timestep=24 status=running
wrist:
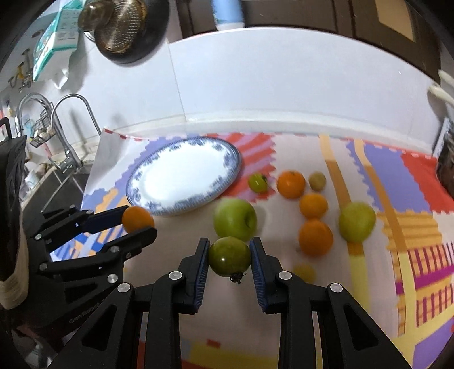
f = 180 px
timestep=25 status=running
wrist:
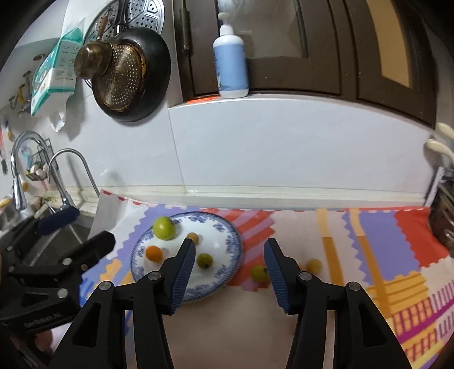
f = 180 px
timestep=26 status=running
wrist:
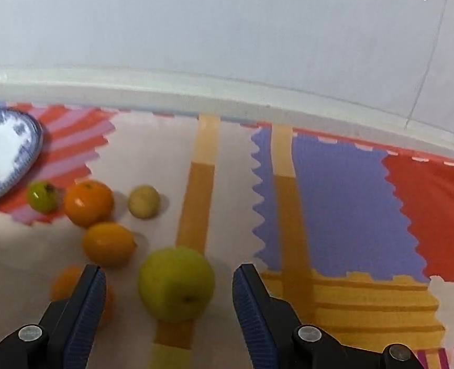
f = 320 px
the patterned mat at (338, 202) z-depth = 319 millimetres
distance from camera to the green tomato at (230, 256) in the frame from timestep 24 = 101 millimetres
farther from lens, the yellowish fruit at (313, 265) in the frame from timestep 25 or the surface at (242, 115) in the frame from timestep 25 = The surface at (242, 115) in the frame from timestep 25
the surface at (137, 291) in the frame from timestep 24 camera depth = 64 millimetres
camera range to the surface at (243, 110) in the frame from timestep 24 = 348 millimetres
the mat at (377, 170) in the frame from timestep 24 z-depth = 251 millimetres
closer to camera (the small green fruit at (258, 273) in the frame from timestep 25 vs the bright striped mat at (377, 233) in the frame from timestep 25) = The small green fruit
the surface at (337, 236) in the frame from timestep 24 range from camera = 184 millimetres
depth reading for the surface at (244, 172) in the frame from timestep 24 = 290 millimetres
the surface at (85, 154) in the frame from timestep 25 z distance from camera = 417 millimetres
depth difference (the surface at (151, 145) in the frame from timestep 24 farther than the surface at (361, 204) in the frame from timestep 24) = 257 millimetres
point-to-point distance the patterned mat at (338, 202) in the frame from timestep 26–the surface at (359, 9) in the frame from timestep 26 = 211 millimetres
